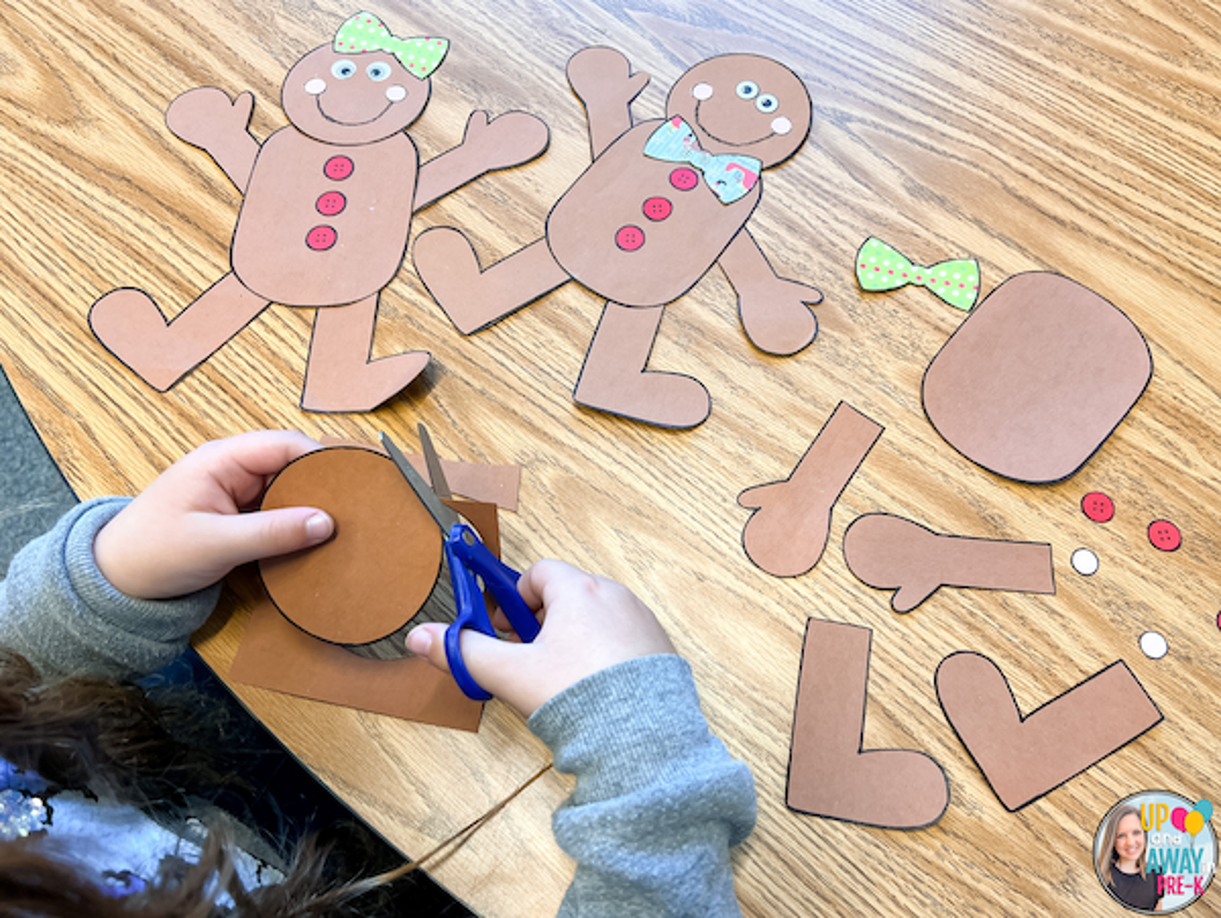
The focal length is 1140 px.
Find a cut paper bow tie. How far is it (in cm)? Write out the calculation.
Location: (904, 273)
Opposite edges: (857, 261), (977, 288)
Apparent span = √((977 − 857)² + (288 − 261)²) = 123 px
True span ≈ 6.4 cm
Distance from the camera = focal length × true span ÷ apparent span = 1140 × 6.4 ÷ 123 = 59.3 cm
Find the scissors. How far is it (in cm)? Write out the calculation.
Location: (467, 568)
Opposite edges: (420, 426), (489, 697)
Apparent span = √((489 − 420)² + (697 − 426)²) = 280 px
True span ≈ 12.3 cm
Distance from the camera = focal length × true span ÷ apparent span = 1140 × 12.3 ÷ 280 = 50.1 cm
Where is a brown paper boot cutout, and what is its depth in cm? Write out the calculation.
Location: (1042, 729)
Opposite edges: (947, 719), (1160, 721)
Apparent span = √((1160 − 947)² + (721 − 719)²) = 213 px
True span ≈ 9.7 cm
Distance from the camera = focal length × true span ÷ apparent span = 1140 × 9.7 ÷ 213 = 51.9 cm
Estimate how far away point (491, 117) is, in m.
0.638
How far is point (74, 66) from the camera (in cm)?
65.5
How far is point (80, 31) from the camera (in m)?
0.665
